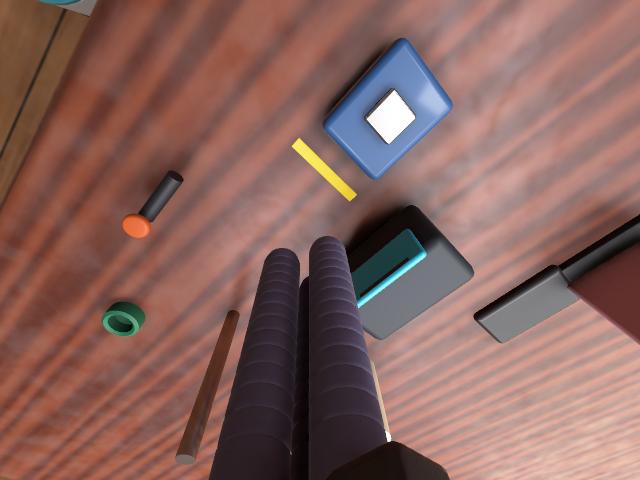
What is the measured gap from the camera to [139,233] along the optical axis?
285mm

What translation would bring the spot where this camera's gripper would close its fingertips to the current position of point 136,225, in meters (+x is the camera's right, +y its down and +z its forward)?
(-0.177, -0.025, 0.140)

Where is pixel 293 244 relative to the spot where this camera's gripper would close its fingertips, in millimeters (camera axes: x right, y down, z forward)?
(-28, -5, 214)

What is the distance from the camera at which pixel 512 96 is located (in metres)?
0.281

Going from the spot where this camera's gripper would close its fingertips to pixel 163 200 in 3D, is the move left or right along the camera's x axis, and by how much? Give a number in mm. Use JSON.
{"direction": "left", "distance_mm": 151}

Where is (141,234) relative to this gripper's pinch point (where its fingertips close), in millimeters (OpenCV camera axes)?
(-175, -16, 145)

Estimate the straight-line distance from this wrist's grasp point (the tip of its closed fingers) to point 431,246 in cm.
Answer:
16.0

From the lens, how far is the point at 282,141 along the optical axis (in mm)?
295

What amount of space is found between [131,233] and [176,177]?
0.075m

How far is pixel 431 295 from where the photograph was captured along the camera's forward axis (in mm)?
284

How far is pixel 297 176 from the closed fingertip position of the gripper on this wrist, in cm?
19.2

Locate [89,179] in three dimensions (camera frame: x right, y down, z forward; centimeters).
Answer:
(-25.1, -6.6, 30.7)

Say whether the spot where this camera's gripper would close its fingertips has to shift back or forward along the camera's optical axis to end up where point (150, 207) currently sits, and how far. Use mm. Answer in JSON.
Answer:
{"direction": "forward", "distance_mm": 143}

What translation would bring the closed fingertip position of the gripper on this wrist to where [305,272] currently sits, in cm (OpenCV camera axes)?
(-1.4, 3.3, 23.5)

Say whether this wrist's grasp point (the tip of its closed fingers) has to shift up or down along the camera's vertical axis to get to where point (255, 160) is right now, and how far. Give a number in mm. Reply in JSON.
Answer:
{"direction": "up", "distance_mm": 96}

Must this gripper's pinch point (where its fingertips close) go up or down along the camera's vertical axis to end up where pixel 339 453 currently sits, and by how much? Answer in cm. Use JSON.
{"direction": "down", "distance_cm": 2.9}

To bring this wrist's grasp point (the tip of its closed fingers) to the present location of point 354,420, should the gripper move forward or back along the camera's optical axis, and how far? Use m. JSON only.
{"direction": "back", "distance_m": 0.084}

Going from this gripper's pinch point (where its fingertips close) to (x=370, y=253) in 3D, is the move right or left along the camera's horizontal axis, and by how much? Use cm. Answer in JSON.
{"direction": "right", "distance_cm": 6.3}

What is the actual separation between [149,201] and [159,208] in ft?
0.036
